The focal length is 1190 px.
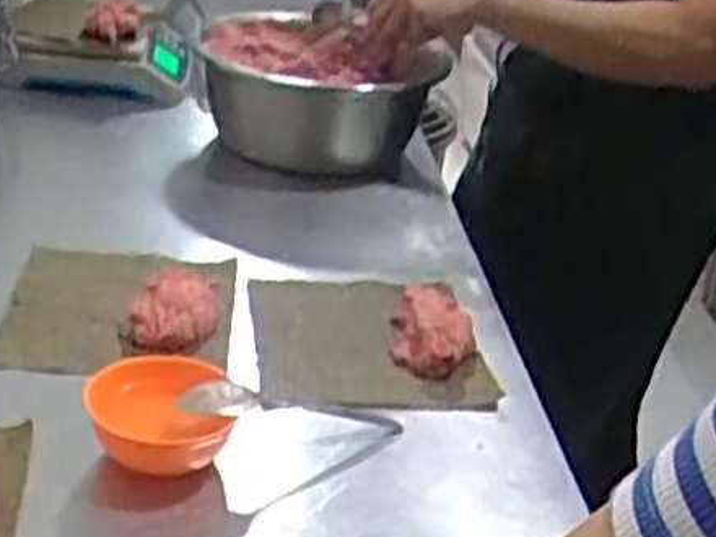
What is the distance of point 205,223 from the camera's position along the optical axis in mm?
1225

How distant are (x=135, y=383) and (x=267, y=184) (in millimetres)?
470

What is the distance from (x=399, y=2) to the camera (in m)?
1.215

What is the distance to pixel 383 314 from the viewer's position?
1008 millimetres

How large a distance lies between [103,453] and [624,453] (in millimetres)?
868

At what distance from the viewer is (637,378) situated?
1466 mm

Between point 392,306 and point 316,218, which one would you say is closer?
point 392,306

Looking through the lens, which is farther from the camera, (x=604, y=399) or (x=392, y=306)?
(x=604, y=399)

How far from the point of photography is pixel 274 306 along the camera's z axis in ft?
3.304

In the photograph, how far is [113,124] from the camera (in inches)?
54.32

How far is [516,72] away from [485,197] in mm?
147

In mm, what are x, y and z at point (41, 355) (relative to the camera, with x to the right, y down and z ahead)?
(-246, 68, 914)

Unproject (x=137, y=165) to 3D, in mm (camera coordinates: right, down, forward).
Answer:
(-259, -122, 1389)

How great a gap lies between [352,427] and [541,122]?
581 mm

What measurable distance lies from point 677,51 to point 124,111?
2.072 feet

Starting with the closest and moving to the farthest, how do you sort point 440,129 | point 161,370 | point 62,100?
1. point 161,370
2. point 62,100
3. point 440,129

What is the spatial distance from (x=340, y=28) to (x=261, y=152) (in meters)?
0.169

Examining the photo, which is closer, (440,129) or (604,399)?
(604,399)

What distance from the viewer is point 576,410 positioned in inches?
56.41

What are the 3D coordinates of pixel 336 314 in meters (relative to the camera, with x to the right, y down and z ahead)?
(-0.019, 0.039, 1.009)

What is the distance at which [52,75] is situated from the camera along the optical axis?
4.819ft

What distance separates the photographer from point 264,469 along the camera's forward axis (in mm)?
793

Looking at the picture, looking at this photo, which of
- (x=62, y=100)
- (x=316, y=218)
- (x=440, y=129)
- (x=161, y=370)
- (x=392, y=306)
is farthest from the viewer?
(x=440, y=129)
